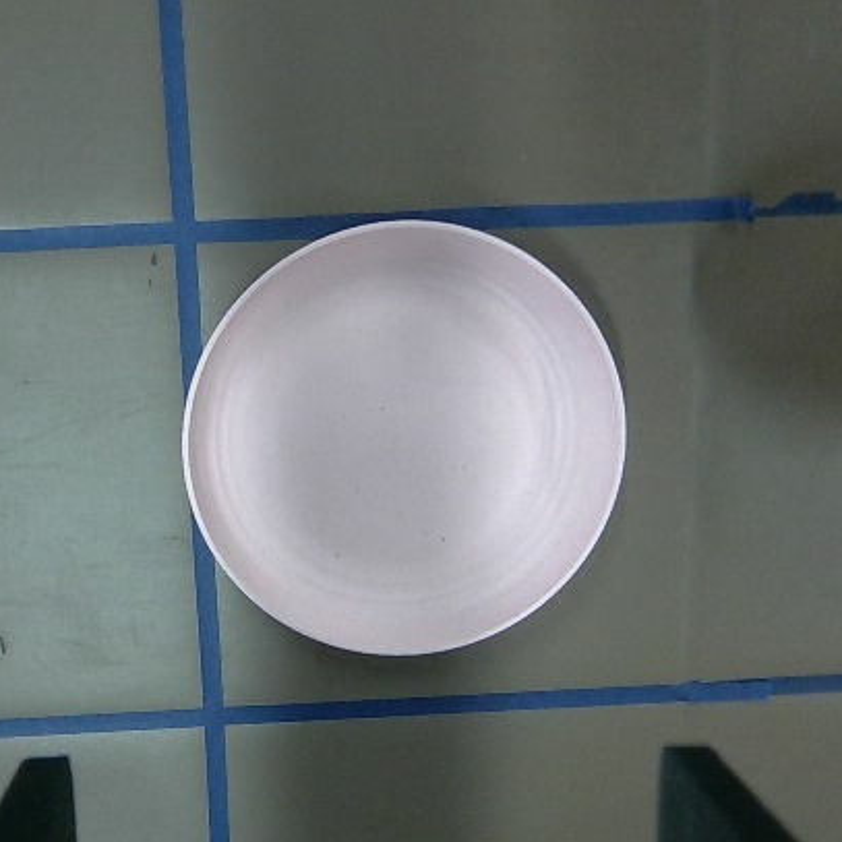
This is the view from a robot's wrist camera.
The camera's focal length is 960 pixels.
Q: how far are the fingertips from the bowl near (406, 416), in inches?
11.9 in
